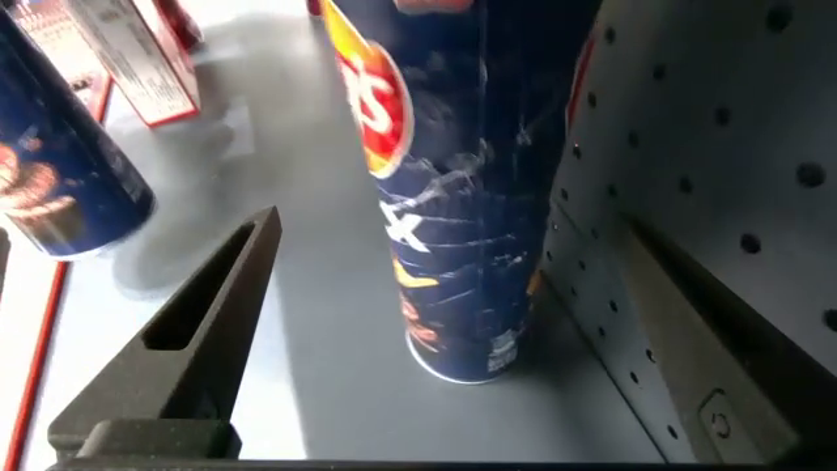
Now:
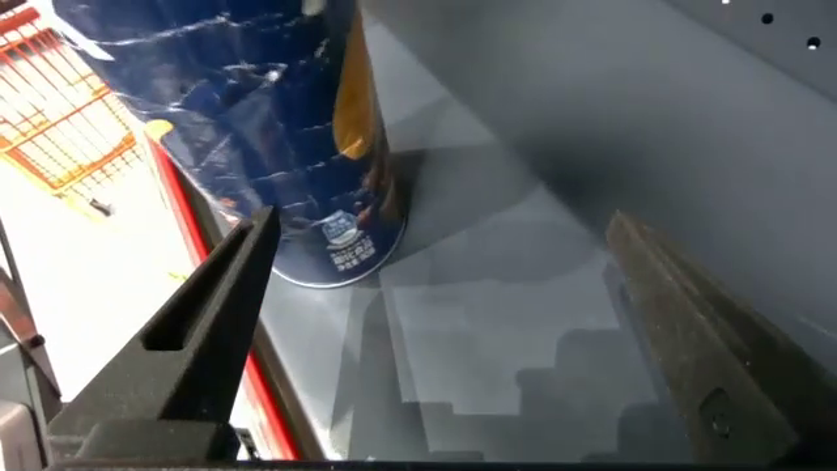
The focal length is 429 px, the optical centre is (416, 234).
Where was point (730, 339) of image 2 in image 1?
on the gripper
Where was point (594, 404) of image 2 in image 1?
out of view
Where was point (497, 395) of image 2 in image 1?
out of view
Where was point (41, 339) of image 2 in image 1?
out of view
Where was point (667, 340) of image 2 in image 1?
on the gripper
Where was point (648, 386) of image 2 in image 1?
out of view
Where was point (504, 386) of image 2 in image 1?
out of view
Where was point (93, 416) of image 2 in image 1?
on the gripper
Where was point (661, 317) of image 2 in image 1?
on the gripper
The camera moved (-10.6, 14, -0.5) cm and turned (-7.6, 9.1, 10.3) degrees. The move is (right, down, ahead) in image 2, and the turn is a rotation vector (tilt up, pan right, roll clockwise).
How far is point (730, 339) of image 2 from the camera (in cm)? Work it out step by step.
In image 1: it moves with the camera, so can't triangulate
Depth by eye: about 7.8 cm
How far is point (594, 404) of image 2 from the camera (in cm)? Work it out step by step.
In image 1: out of view, so can't triangulate
Depth by eye: about 15.9 cm
